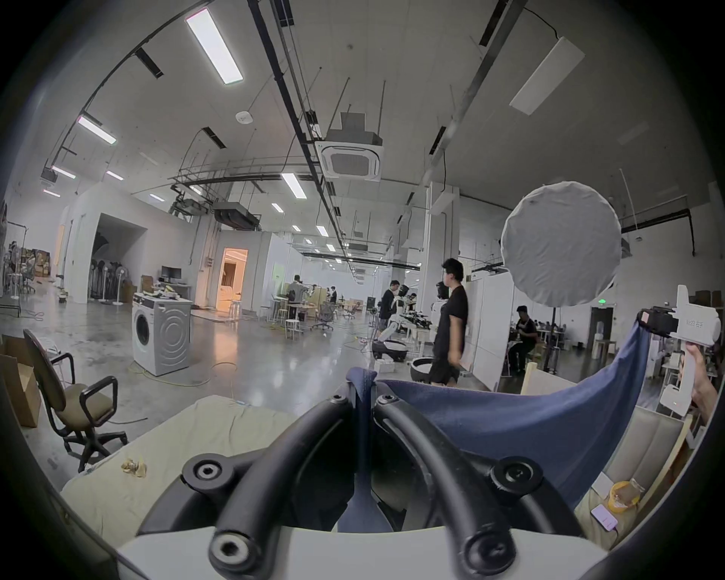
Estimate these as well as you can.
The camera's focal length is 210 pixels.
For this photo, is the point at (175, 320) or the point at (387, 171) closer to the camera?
the point at (175, 320)
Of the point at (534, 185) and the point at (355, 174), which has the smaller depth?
the point at (355, 174)
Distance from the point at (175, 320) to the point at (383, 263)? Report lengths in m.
approximately 6.59 meters
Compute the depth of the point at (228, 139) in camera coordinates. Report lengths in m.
approximately 4.34 meters
